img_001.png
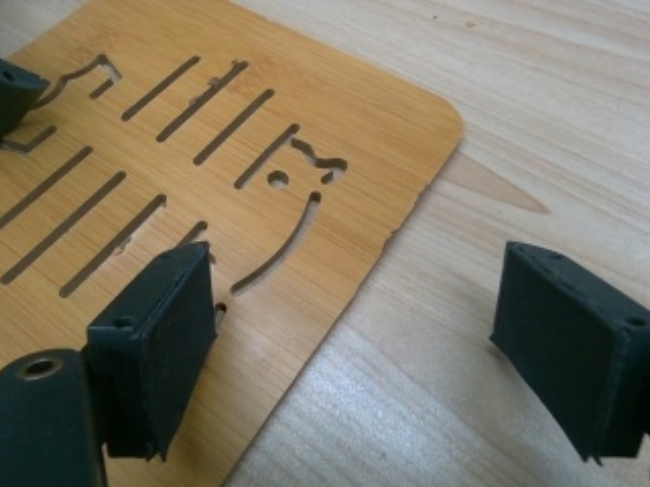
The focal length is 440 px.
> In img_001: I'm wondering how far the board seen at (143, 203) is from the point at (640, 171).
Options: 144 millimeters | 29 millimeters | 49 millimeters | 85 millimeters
144 millimeters
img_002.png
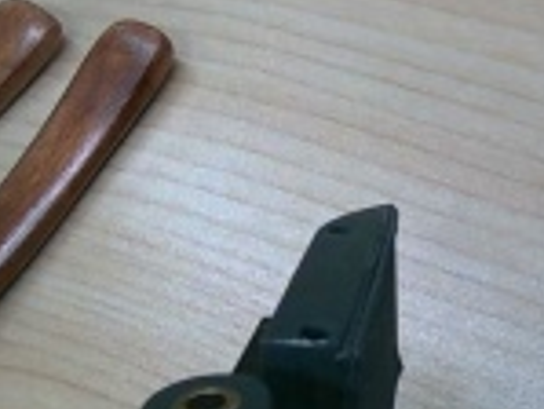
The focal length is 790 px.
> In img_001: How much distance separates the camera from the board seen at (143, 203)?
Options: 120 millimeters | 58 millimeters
120 millimeters
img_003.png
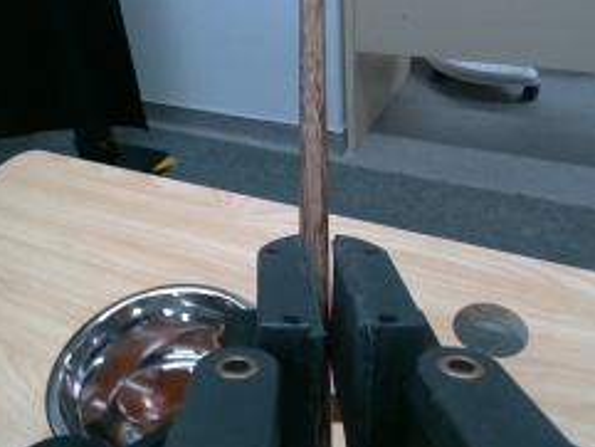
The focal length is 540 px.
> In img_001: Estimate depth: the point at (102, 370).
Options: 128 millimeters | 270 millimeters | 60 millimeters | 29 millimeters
60 millimeters
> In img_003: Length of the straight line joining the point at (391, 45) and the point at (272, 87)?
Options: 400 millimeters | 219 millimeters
400 millimeters
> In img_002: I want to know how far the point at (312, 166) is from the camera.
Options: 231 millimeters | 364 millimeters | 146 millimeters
146 millimeters
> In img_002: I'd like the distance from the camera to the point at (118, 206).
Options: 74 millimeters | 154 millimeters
154 millimeters
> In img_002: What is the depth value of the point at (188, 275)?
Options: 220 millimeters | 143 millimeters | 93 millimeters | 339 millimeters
143 millimeters
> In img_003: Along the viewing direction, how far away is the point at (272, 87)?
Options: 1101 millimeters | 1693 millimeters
1693 millimeters
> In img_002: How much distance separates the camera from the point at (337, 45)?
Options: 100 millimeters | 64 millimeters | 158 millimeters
158 millimeters
